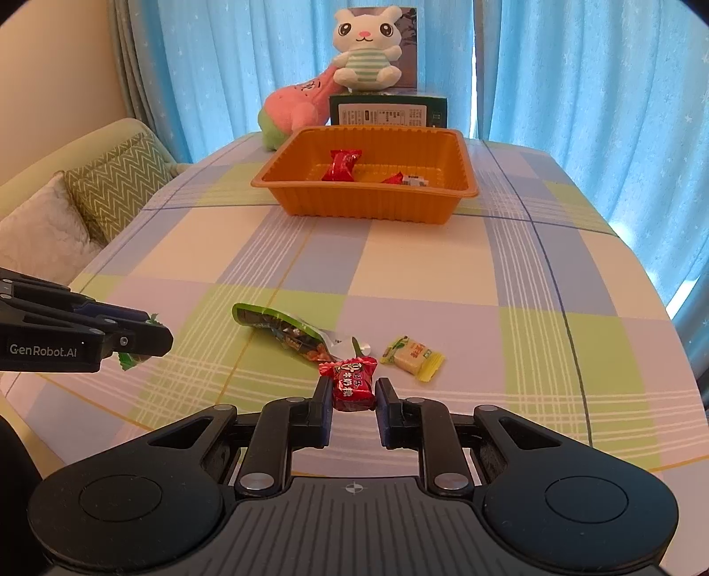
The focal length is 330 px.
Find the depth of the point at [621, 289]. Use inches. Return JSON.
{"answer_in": 11.8}

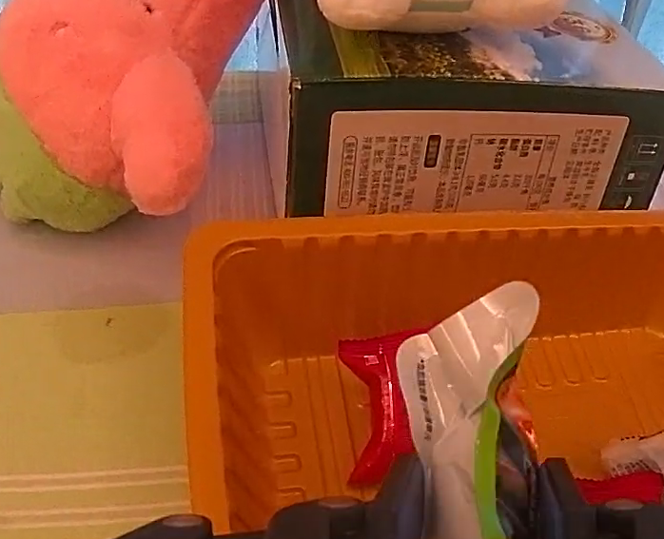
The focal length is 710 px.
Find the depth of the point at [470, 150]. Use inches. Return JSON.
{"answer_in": 13.0}

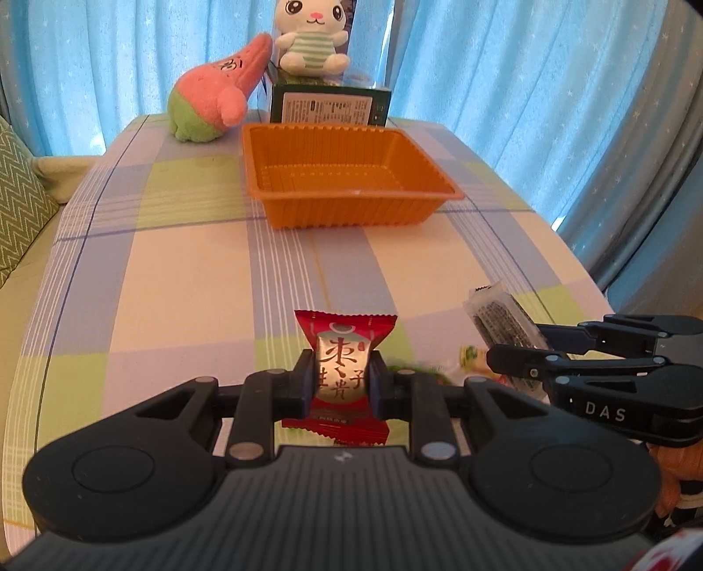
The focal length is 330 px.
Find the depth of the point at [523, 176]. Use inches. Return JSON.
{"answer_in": 37.1}

